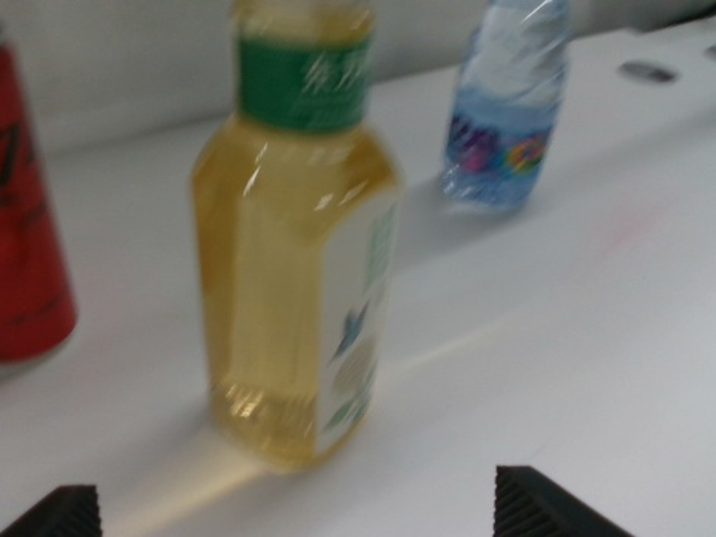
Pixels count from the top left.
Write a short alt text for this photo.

Two drink bottles and part of a can stand on a white surface, with dark gripper tips at the bottom edge.

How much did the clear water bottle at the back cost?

Can't tell from the photo

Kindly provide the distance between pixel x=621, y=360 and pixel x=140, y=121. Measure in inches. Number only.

13.2

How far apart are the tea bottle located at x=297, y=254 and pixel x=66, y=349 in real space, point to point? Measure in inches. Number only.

6.7

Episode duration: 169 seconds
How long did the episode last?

The episode lasted 169 seconds.

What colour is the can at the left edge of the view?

The can is red.

